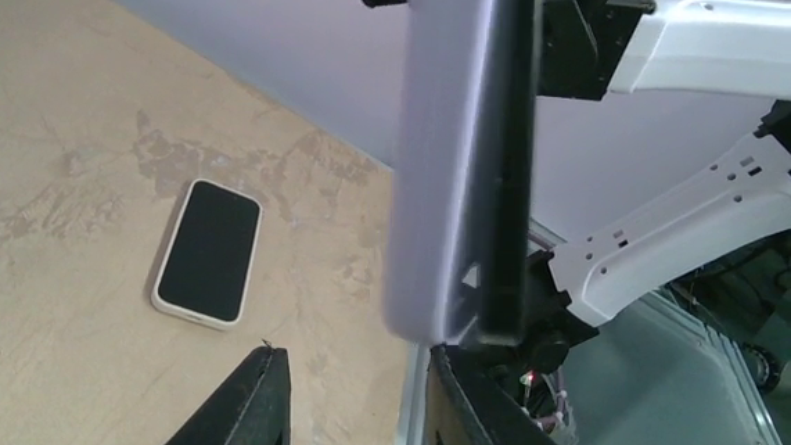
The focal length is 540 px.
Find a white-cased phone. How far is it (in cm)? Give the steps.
Position in the image: (208, 252)
Endpoints: (168, 241), (252, 267)
Size in pixels = sqrt((252 - 168)^2 + (267 - 241)^2) = 88 px
Physical size: about 7.6 cm
Depth = focal length * physical size / size in pixels = 540 * 7.6 / 88 = 46.6 cm
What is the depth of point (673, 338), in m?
0.828
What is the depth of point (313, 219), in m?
0.595
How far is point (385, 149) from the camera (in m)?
0.801
